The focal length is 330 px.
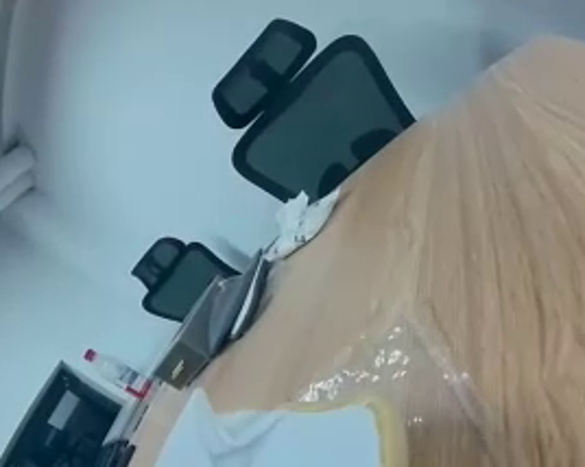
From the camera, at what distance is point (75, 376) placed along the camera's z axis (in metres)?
2.363

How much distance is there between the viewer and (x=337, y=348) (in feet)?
0.749

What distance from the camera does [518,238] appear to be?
15.2 centimetres

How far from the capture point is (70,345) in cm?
238.8

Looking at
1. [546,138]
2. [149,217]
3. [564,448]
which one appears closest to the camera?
[564,448]

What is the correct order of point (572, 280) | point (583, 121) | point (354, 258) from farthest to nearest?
point (354, 258), point (583, 121), point (572, 280)

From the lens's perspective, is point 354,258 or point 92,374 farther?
point 92,374

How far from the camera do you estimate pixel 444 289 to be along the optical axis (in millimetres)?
175

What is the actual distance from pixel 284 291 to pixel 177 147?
157.3 cm

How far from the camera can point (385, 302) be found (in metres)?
0.219

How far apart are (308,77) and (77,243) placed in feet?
7.975

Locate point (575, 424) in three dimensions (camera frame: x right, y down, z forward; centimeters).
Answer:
(8.4, 5.4, 6.5)

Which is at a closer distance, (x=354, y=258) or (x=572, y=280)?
(x=572, y=280)

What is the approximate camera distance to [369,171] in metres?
0.579

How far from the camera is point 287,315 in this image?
379 mm

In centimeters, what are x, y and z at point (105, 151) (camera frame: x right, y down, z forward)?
(-111.4, -52.1, 199.4)

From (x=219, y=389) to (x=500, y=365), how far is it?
0.383m

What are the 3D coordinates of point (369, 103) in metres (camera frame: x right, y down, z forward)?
(0.210, -0.384, 0.961)

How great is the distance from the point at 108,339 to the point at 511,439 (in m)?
3.037

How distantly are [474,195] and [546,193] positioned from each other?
68mm

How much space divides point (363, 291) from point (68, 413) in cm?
299.2

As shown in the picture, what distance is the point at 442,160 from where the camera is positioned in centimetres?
33.8

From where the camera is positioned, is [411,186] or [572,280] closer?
[572,280]
